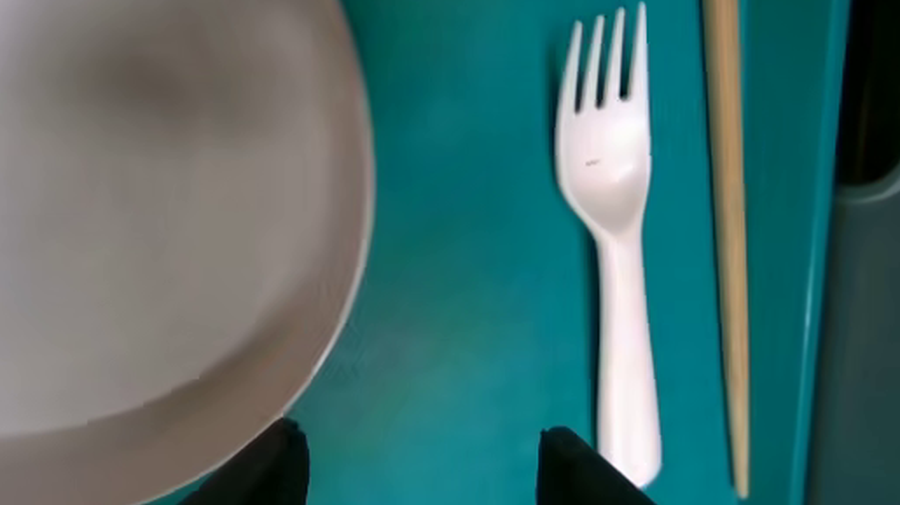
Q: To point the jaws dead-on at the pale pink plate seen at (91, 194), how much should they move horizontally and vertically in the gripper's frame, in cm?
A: 7.7 centimeters to the left; 2.5 centimeters up
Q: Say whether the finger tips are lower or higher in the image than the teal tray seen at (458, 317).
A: Lower
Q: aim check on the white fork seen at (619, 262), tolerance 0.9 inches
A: No
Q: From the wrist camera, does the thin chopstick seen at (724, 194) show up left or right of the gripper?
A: Right
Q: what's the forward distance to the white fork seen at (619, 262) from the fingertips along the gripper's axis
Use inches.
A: 2.6 inches
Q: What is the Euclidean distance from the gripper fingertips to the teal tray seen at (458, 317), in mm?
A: 71 millimeters
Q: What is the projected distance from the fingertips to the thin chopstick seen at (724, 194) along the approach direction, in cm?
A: 7.8 centimeters
